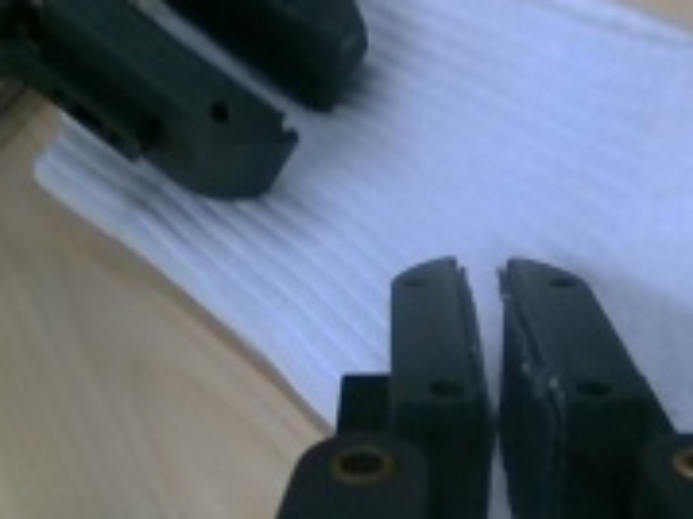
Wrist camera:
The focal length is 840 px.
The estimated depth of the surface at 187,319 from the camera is 0.162 m.
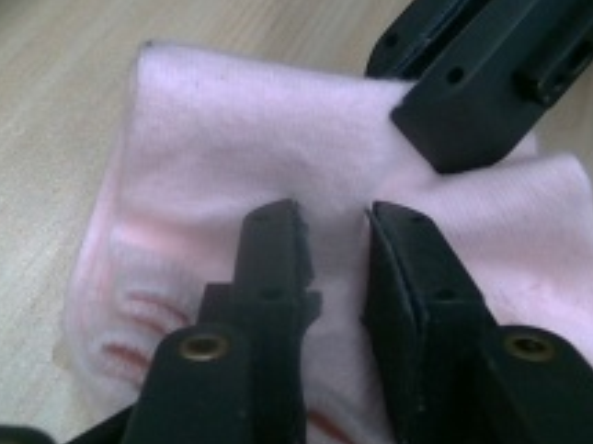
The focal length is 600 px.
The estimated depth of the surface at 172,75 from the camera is 0.085 m.
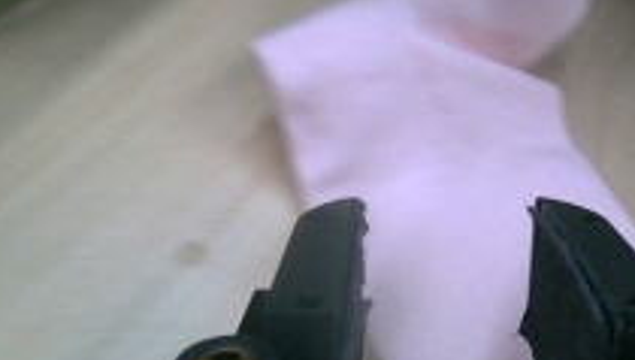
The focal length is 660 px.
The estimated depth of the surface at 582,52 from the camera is 0.204 m.
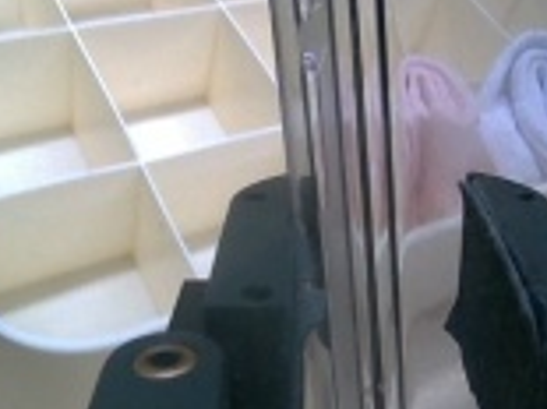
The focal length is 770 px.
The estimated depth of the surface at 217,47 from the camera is 0.299 m.
